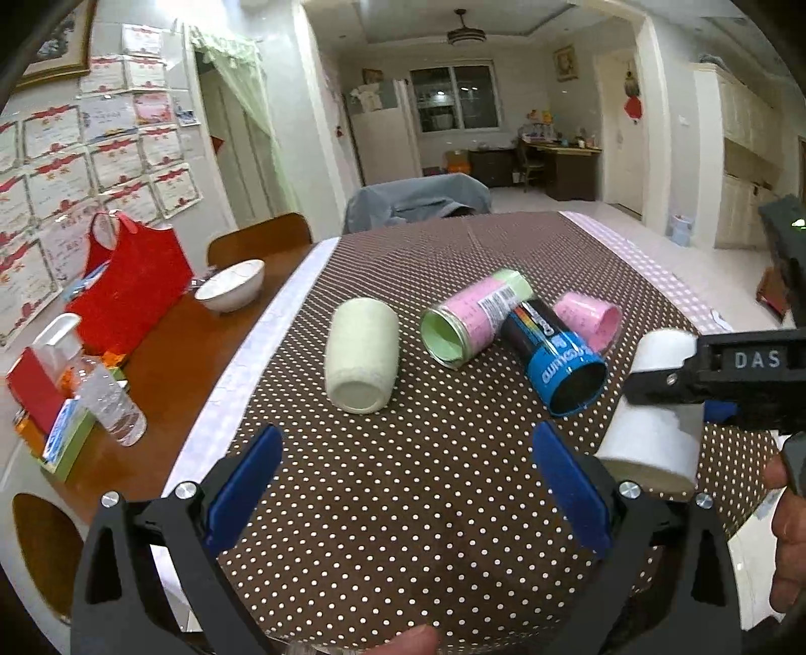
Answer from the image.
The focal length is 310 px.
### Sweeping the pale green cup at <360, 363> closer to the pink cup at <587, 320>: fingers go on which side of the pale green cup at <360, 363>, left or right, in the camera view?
Left

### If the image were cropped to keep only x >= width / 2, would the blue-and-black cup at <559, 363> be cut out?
No

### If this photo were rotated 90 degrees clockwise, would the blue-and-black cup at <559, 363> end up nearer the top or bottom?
Bottom

